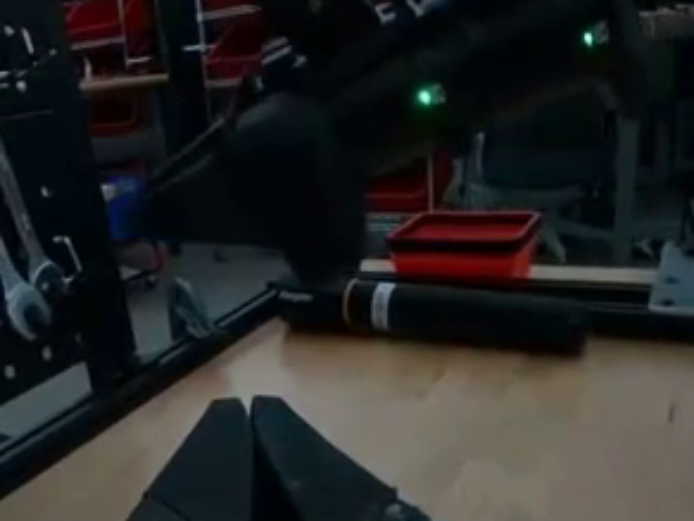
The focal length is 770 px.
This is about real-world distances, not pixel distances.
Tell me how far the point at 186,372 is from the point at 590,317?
286mm

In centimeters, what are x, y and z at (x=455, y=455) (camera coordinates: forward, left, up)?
(42.5, -5.6, -10.5)

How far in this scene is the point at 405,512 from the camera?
0.074 meters

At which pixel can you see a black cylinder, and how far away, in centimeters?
(448, 312), 58.6 centimeters

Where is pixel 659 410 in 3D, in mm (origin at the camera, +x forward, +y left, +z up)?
(476, -174, -87)

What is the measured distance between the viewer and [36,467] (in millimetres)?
407

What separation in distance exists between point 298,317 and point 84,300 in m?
0.202

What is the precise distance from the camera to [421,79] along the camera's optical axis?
0.298m

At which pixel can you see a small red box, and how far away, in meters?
(450, 243), 0.695 meters

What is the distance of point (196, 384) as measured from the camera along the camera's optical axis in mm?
530

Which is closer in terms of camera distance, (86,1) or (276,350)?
(276,350)

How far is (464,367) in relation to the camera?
54.5 centimetres

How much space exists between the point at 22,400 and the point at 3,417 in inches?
0.58

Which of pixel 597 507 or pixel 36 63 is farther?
pixel 36 63

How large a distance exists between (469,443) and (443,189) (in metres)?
2.809

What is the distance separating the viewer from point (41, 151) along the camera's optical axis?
0.453 m

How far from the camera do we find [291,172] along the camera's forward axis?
283 millimetres

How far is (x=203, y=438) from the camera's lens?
88 mm

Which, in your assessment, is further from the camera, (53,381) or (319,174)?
(53,381)
